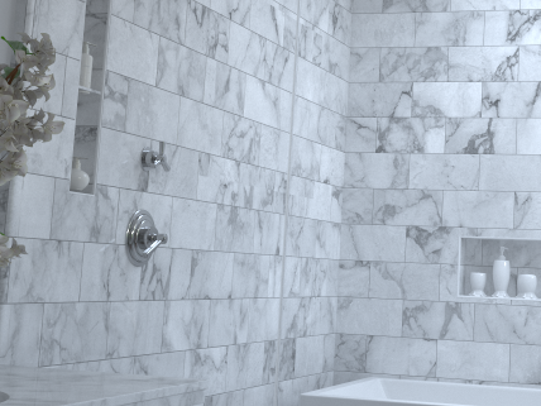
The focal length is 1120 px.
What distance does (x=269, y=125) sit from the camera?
668cm

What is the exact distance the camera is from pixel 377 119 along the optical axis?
721 centimetres

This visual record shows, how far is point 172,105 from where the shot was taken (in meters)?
6.32

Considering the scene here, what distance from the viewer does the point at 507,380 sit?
20.3 feet

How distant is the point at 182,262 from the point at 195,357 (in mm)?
492

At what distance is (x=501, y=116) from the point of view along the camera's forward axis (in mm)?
6894

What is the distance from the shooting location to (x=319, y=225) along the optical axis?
22.2 feet

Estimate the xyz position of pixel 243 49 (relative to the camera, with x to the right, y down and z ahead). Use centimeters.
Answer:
(-16, -92, 676)

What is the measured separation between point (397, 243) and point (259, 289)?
100 centimetres

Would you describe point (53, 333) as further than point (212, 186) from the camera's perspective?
No

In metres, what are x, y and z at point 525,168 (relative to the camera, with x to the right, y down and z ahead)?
(1.54, -0.20, 6.68)

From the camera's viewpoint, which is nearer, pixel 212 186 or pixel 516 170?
pixel 212 186

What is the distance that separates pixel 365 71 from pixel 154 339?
2.59 m

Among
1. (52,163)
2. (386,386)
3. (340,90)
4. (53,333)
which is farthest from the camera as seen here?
(340,90)

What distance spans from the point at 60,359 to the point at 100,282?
424 millimetres

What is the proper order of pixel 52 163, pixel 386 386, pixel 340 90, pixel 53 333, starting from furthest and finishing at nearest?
pixel 340 90, pixel 386 386, pixel 52 163, pixel 53 333

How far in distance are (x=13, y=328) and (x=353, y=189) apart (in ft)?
7.80

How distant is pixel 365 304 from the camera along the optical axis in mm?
6692

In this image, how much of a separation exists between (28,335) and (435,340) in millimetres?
2252

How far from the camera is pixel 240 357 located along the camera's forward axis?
5989 millimetres

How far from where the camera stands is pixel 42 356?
5490 millimetres

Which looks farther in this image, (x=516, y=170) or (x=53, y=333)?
(x=516, y=170)

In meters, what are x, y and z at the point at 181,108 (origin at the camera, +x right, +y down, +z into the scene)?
(-0.49, -0.53, 6.34)
